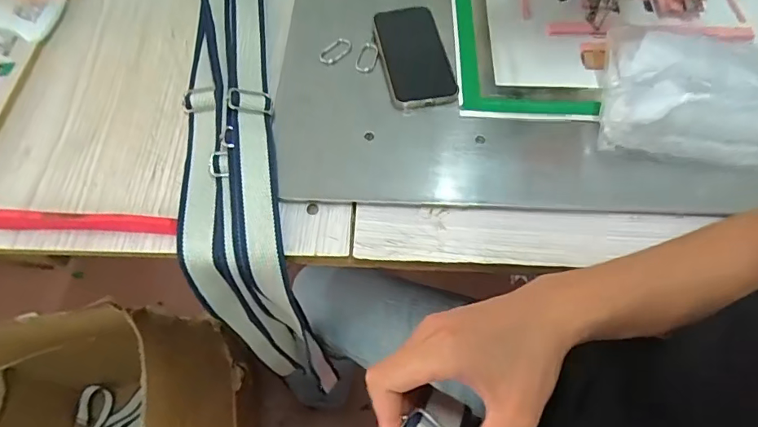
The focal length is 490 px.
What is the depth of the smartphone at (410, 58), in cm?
53.9
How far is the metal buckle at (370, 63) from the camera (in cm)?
54.2
